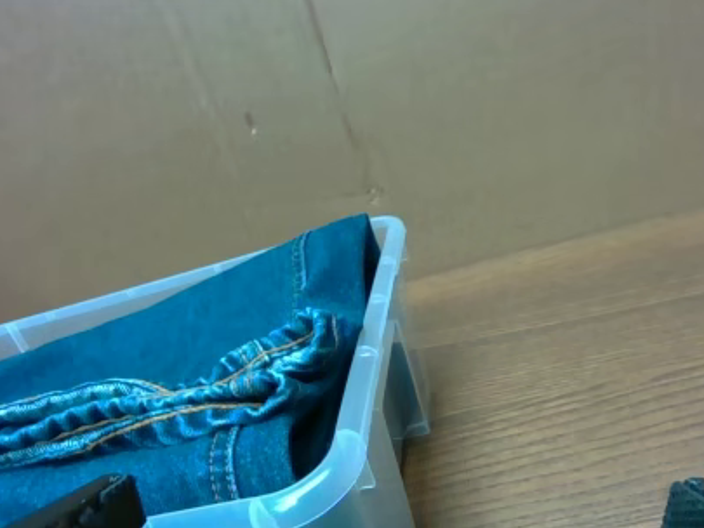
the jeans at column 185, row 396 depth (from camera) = 24.7 cm
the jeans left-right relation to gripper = left
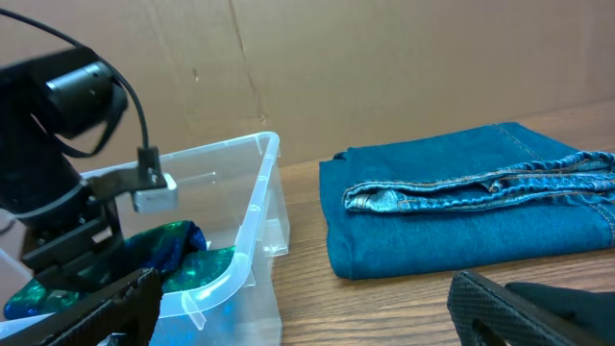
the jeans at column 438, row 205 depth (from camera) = 32.1 cm
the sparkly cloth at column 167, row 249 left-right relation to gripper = left
